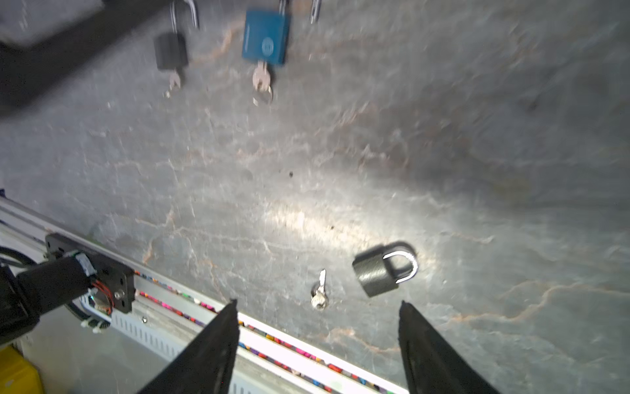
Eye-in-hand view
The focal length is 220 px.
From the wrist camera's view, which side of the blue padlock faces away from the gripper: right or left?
left
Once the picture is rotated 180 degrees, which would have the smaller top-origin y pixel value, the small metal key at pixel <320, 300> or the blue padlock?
the small metal key
